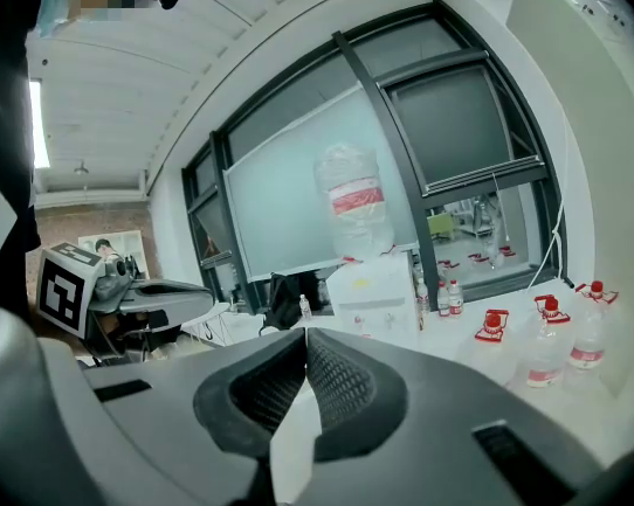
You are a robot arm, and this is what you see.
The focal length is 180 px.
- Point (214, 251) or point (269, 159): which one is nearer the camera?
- Point (269, 159) is in front.
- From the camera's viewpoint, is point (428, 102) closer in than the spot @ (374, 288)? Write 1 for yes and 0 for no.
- 0
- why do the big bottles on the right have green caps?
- the caps on those bottles are actually red, not green.
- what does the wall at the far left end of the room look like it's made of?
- brick
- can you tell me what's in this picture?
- a fisheye view past a gripper's dark jaws shows a room with a big dark-framed window, a white surface holding clear bottles, and a black and white marker cube off to the left.
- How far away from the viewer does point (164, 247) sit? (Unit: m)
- Estimated at 2.31 metres.
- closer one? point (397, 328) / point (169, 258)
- Point (397, 328) is the nearer one.
